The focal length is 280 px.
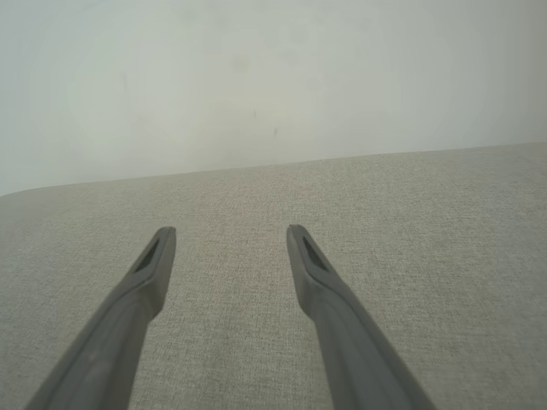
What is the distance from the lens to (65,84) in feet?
1.738

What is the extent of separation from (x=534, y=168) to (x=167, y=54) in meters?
0.524

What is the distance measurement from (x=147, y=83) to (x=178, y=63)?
0.242ft

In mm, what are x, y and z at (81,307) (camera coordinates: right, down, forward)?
(-139, 74, 181)

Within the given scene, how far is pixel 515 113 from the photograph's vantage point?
0.462m

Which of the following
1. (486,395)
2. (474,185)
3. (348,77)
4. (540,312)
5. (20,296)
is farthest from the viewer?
(348,77)

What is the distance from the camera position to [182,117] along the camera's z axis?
0.533 meters

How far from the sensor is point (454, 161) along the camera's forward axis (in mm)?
312

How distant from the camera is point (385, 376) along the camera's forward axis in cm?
5.8

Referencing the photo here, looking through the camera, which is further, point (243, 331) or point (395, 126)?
point (395, 126)

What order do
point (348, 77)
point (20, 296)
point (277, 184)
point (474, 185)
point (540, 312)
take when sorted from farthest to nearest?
point (348, 77), point (277, 184), point (474, 185), point (20, 296), point (540, 312)

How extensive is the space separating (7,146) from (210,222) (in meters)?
0.720

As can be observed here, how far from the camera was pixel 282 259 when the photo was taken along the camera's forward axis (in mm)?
201

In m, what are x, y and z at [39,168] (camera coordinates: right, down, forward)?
(-0.582, -0.094, 0.635)

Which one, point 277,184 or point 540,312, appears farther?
point 277,184

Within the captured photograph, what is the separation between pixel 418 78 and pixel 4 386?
22.93 inches

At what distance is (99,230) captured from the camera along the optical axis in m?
0.267

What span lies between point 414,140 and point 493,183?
0.867 ft

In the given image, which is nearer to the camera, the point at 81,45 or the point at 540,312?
the point at 540,312

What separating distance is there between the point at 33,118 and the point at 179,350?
70.2 cm

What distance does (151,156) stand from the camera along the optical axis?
581 millimetres

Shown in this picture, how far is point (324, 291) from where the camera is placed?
0.268 ft

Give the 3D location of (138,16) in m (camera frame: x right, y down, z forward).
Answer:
(-0.226, -0.317, 0.462)
